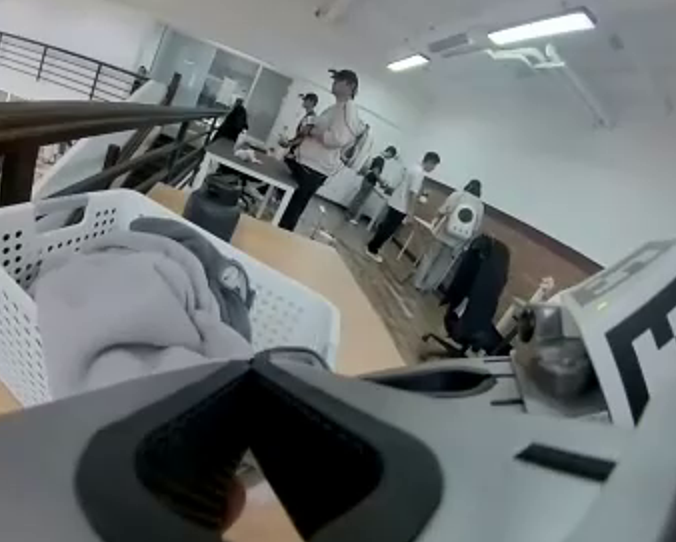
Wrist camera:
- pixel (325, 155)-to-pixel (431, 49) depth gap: 0.97 m
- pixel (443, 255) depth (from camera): 4.07 m
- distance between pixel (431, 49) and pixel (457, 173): 1.99 m
